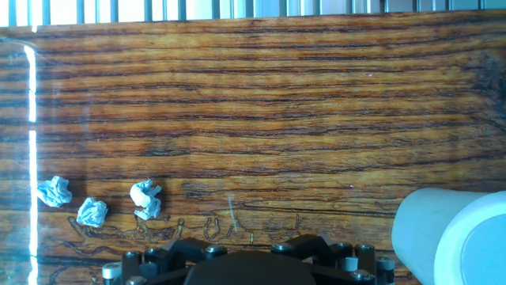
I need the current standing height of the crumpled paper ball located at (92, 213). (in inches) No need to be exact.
1 in
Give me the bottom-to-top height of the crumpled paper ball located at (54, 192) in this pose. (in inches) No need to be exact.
1 in
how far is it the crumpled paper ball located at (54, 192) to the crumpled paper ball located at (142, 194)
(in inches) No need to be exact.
4 in
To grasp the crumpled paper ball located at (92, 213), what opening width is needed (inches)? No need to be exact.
1 in
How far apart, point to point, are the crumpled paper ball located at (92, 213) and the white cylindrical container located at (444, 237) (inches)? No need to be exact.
14 in
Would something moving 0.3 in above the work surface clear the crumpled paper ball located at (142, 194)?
no
